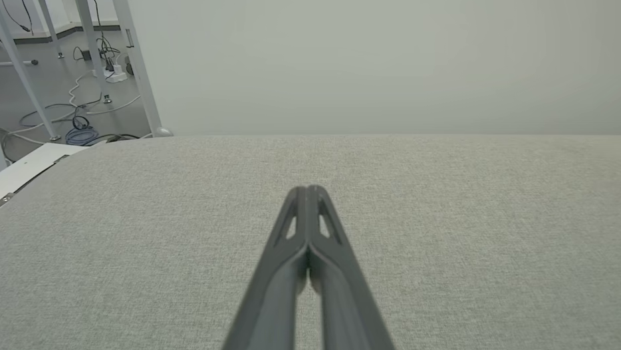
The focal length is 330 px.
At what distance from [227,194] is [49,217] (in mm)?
188

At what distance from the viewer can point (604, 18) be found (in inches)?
22.39

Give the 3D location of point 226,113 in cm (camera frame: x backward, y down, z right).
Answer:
(-69.8, -13.5, -18.4)

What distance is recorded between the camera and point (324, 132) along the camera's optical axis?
0.718 meters

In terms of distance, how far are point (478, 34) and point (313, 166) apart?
43.8cm

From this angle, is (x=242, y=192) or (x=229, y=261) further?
(x=242, y=192)

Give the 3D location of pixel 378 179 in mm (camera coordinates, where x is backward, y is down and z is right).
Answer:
(-358, 5, 74)

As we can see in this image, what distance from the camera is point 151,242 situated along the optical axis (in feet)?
0.931

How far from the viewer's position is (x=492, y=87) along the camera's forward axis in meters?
0.648

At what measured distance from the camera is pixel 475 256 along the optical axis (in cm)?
27.2

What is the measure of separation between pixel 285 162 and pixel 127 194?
0.588ft

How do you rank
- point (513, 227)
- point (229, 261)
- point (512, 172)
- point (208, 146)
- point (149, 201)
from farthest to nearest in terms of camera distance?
point (208, 146) → point (512, 172) → point (149, 201) → point (513, 227) → point (229, 261)

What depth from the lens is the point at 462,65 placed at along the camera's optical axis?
2.048ft

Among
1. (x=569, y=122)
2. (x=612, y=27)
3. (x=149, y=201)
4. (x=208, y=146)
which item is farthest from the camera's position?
(x=569, y=122)

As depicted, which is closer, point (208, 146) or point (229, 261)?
point (229, 261)

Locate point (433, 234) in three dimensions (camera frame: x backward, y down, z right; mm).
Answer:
(-291, 53, 108)

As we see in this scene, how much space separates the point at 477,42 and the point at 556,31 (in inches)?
5.42

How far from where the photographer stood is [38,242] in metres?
0.288

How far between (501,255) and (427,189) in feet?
0.314

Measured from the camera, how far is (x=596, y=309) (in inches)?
9.22

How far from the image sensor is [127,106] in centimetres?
146.3

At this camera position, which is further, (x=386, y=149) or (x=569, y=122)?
(x=569, y=122)

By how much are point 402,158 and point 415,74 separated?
0.310 m
